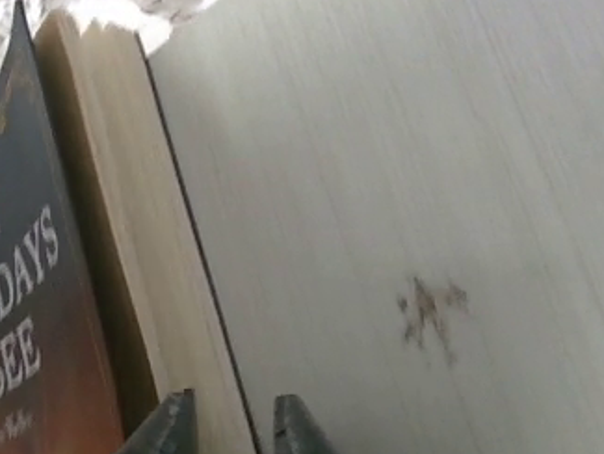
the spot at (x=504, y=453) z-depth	13.3 centimeters
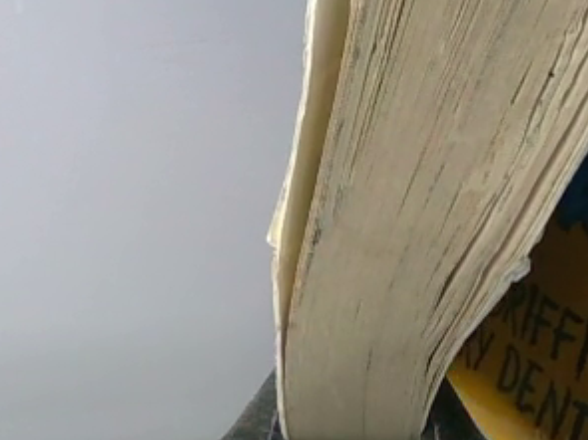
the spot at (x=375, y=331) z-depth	10.4 centimeters
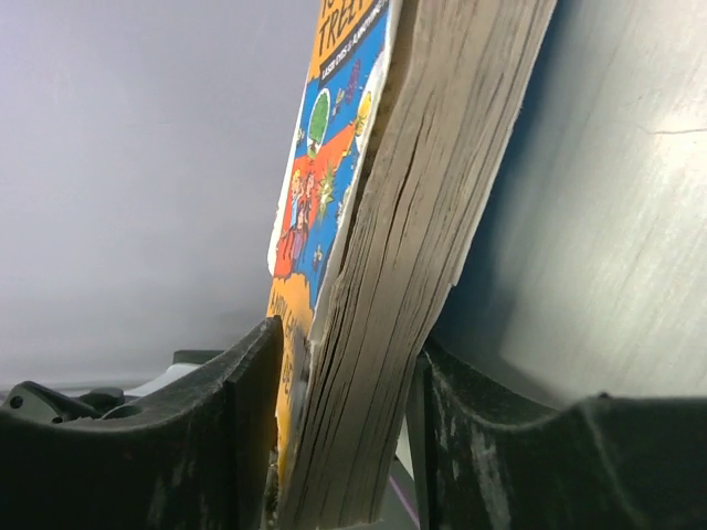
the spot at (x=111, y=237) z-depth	58.8 centimeters
